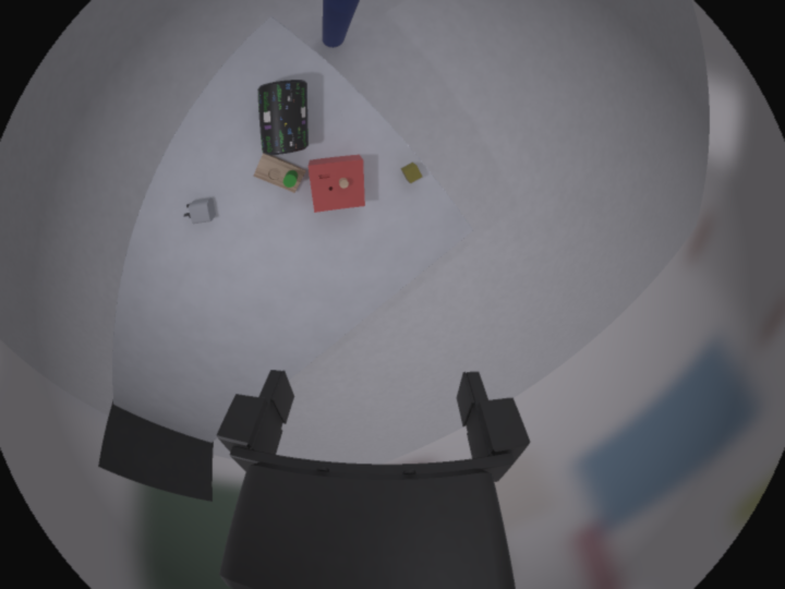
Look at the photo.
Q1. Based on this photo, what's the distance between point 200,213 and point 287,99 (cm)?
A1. about 24.9 centimeters

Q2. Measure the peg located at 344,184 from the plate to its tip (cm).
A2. about 1.4 centimeters

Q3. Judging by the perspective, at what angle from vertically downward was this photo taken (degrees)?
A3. about 44°

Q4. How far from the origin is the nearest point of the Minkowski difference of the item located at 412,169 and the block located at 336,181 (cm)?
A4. about 7.4 centimeters

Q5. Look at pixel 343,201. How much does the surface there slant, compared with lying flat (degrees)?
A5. about 0°

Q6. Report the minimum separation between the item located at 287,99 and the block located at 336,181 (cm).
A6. about 2.7 centimeters

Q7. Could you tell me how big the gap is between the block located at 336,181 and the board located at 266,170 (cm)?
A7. about 0.7 centimeters

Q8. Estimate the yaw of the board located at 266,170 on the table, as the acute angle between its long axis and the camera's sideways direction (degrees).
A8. about 34°

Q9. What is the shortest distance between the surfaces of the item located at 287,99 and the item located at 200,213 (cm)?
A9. about 13.7 centimeters

